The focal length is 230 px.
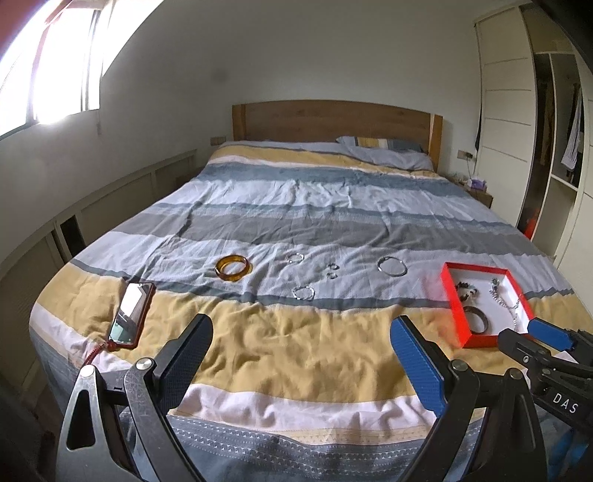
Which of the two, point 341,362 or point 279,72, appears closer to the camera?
point 341,362

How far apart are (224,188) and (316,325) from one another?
2.694 ft

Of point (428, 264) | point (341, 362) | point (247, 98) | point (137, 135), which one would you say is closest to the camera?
point (341, 362)

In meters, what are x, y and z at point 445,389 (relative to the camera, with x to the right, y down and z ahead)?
(0.050, 0.048, 0.058)

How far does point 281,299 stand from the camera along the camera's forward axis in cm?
40.1

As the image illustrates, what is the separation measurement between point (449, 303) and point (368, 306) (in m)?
0.175

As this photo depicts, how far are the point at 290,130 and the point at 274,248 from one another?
1.564m

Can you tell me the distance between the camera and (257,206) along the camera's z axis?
0.766 m

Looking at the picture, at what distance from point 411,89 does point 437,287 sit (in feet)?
6.242

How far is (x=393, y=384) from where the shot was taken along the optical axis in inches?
9.98

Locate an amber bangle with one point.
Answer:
(232,268)

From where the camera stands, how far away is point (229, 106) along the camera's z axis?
1682mm

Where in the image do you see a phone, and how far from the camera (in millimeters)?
[131,315], 345 millimeters

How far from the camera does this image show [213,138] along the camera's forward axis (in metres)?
1.858

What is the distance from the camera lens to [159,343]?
11.92 inches

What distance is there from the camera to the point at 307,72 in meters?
1.474

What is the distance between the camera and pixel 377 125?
1611mm

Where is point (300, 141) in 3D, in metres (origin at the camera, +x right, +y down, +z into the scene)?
(-0.011, -0.936, 1.762)

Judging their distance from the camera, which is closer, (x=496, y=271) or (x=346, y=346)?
(x=346, y=346)
